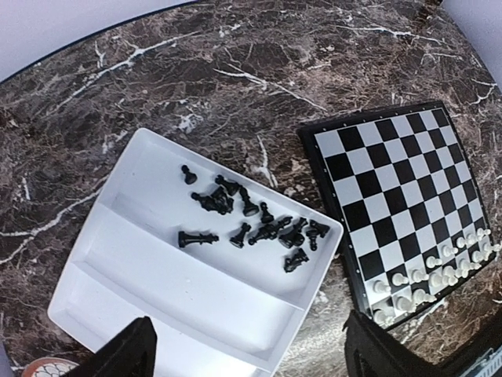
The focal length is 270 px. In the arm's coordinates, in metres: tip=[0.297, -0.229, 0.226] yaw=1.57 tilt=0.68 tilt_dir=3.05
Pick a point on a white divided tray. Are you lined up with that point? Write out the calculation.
White divided tray: at (223, 305)
Going straight down, the gripper lands at: (237, 284)
Gap right in the image ≈ -0.016 m
Gap up in the image ≈ -0.025 m
Image right, in the arm's axes = (cos(yaw), sin(yaw)) = (cos(1.57), sin(1.57)) = (0.001, 1.000)
Image up, in the arm's axes = (-sin(yaw), cos(yaw)) = (-1.000, 0.001)
Move = gap right × image right + gap up × image up = -0.016 × (0.001, 1.000) + (-0.025) × (-1.000, 0.001) = (0.025, -0.016) m
Target = tip + move = (0.297, -0.229) + (0.025, -0.016) = (0.322, -0.245) m
Distance to move = √(0.025² + (-0.016)²) = 0.030 m
Lined up (within 0.02 m)? 0.030 ≥ 0.02, so no
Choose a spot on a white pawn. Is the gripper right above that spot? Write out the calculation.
White pawn: at (400, 279)
Going straight down, the gripper lands at: (237, 284)
Gap right in the image ≈ 0.202 m
Gap up in the image ≈ -0.010 m
Image right, in the arm's axes = (cos(yaw), sin(yaw)) = (cos(1.57), sin(1.57)) = (0.001, 1.000)
Image up, in the arm's axes = (-sin(yaw), cos(yaw)) = (-1.000, 0.001)
Move = gap right × image right + gap up × image up = 0.202 × (0.001, 1.000) + (-0.010) × (-1.000, 0.001) = (0.010, 0.202) m
Target = tip + move = (0.297, -0.229) + (0.010, 0.202) = (0.307, -0.027) m
Distance to move = √(0.010² + 0.202²) = 0.202 m
Lined up (within 0.02 m)? 0.202 ≥ 0.02, so no
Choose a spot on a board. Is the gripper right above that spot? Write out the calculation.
Board: at (393, 172)
Going straight down, the gripper lands at: (237, 284)
Gap right in the image ≈ 0.208 m
Gap up in the image ≈ 0.129 m
Image right, in the arm's axes = (cos(yaw), sin(yaw)) = (cos(1.57), sin(1.57)) = (0.001, 1.000)
Image up, in the arm's axes = (-sin(yaw), cos(yaw)) = (-1.000, 0.001)
Move = gap right × image right + gap up × image up = 0.208 × (0.001, 1.000) + 0.129 × (-1.000, 0.001) = (-0.129, 0.208) m
Target = tip + move = (0.297, -0.229) + (-0.129, 0.208) = (0.168, -0.021) m
Distance to move = √((-0.129)² + 0.208²) = 0.245 m
Lined up (within 0.02 m)? 0.245 ≥ 0.02, so no
